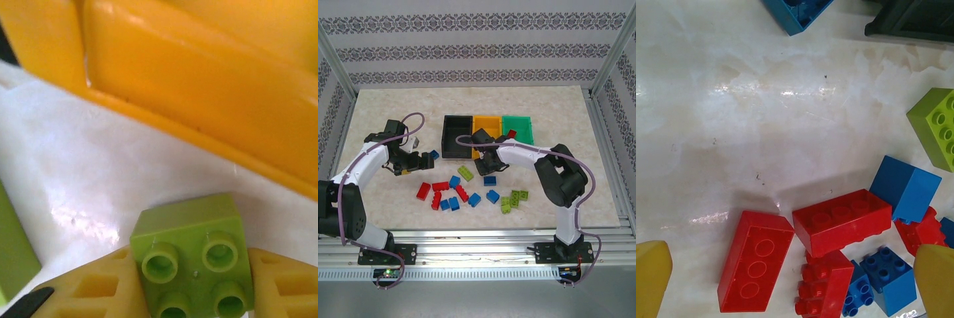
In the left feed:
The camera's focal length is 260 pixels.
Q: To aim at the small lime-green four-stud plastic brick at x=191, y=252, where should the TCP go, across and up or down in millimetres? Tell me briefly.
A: Slide 1 mm to the left and 16 mm up.
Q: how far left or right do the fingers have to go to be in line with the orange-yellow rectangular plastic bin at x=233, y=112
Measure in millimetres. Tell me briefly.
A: Should be 7 mm to the right.
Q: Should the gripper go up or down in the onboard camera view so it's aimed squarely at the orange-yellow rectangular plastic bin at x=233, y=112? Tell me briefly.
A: Up.
